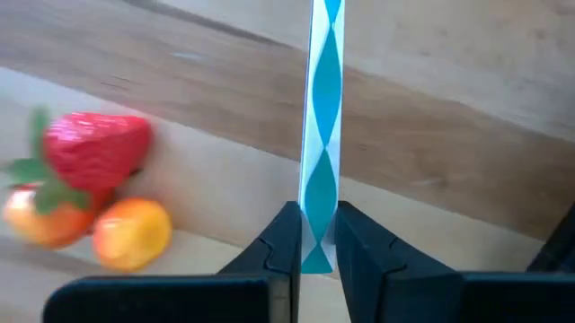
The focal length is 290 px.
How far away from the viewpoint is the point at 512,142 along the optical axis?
0.113 metres

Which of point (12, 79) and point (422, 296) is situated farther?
point (12, 79)

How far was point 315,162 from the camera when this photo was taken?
94 millimetres

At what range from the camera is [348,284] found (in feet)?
0.271

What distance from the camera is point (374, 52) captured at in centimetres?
10.6

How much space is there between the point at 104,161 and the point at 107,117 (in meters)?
0.018

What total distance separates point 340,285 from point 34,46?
16.6 centimetres

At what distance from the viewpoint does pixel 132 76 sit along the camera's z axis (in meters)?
0.115

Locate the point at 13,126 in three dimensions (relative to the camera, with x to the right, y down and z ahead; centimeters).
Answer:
(-12.2, -1.5, 12.5)

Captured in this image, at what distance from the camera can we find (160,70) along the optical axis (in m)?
0.113

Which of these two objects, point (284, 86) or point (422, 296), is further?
point (284, 86)

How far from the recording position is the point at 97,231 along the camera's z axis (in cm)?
11.0

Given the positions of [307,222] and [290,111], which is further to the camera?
[290,111]

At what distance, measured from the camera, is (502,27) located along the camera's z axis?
10.1cm

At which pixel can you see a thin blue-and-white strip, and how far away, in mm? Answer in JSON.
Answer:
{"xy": [321, 117], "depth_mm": 94}

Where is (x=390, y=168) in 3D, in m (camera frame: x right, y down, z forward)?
(0.040, 0.003, 0.120)

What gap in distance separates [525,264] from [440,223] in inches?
1.77

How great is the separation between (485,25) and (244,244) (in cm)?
13.0
